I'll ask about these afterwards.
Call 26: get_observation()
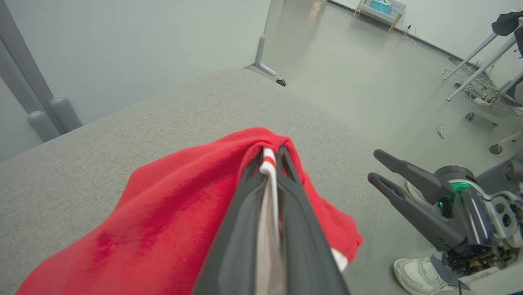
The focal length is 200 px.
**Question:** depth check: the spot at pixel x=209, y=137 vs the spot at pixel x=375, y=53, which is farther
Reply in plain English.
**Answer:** Looks like the spot at pixel x=375, y=53.

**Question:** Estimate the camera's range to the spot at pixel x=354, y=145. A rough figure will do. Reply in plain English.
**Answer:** Close to 44 cm.

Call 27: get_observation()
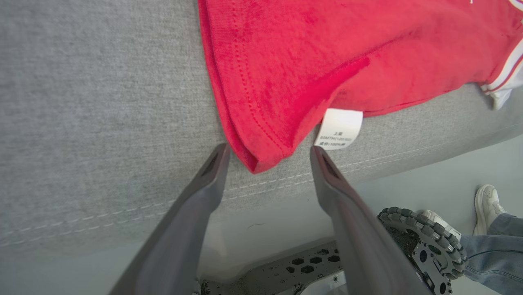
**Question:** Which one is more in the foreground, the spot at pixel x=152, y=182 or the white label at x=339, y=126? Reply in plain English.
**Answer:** I'd say the spot at pixel x=152, y=182.

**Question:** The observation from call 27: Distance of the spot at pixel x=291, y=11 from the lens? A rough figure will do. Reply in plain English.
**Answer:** 11 cm or so.

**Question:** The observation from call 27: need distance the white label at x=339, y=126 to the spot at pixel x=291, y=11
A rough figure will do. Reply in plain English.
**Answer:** Best guess: 7 cm.

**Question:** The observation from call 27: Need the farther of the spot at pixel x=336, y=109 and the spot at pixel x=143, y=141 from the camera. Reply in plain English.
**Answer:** The spot at pixel x=336, y=109, by depth.

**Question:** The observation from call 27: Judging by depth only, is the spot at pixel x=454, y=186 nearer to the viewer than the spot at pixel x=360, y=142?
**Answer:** no

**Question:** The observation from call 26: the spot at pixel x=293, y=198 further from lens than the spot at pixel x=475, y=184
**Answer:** no

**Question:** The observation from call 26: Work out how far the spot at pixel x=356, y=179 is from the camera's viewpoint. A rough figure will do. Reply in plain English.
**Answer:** The camera is 37 cm from the spot at pixel x=356, y=179.

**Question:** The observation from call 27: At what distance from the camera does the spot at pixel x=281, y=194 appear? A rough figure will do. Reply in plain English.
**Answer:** Maybe 14 cm.

